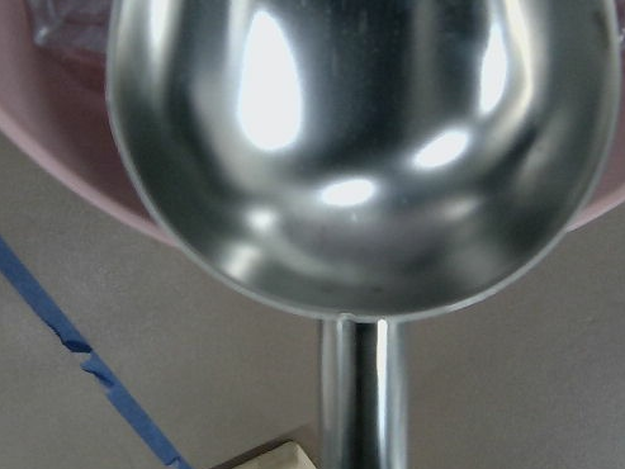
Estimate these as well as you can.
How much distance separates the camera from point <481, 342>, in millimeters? 268 millimeters.
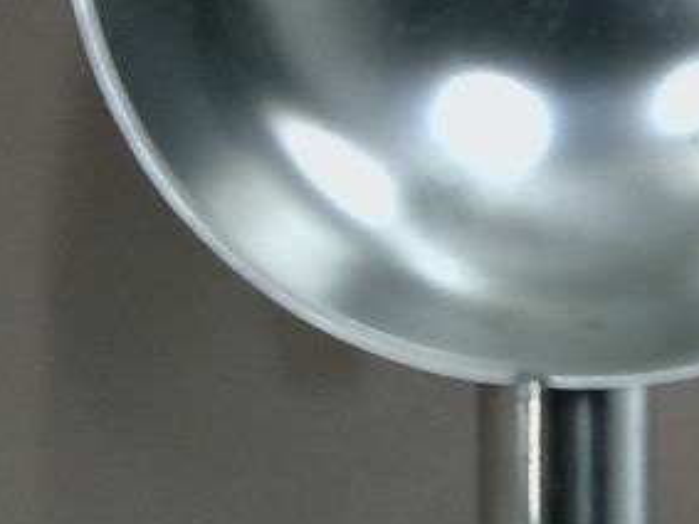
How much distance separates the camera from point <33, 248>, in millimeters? 241 millimeters.
